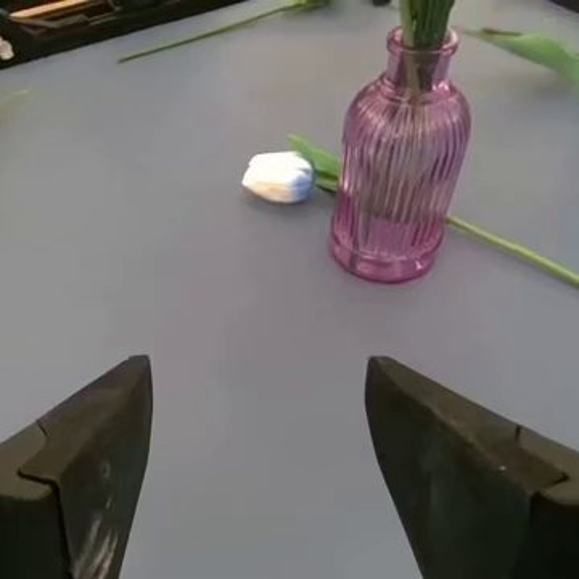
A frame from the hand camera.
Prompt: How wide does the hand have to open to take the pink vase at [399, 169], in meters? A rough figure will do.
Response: 0.06 meters

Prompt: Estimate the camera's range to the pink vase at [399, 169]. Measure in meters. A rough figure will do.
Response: 0.25 meters

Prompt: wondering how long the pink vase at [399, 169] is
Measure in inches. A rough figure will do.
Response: 5 inches

